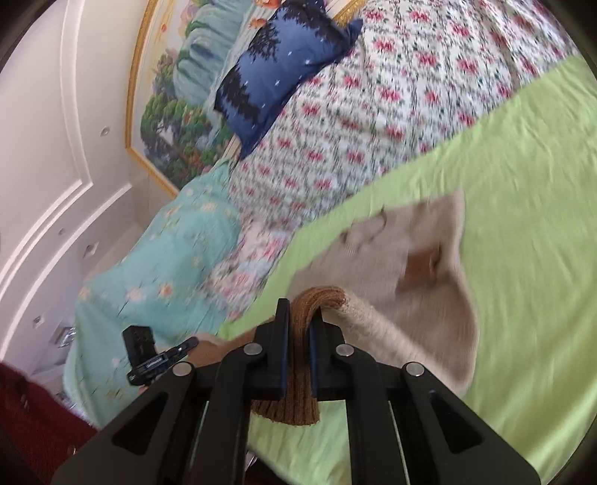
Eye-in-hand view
[request] Please report the distance between the lens and the sweater at (422, 261). Answer in m.
[reply] ~0.316 m
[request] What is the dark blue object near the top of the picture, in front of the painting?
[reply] A pillow with a dark tree pattern
[request] quick check: the turquoise cover at (164, 269) or the framed painting at (175, 112) closer to cam?
[reply] the turquoise cover
[request] Which is the closer of the two, the surface at (284, 220) or the surface at (488, 180)?
[reply] the surface at (488, 180)
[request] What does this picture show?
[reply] A black gripper holds part of a brown and beige garment above a bed with a light green sheet, with patterned bedding and a framed painting beyond it.
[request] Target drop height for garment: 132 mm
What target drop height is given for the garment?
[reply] The target drop height for the garment is 132 mm.
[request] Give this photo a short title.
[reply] Gripper folding clothes on a bed
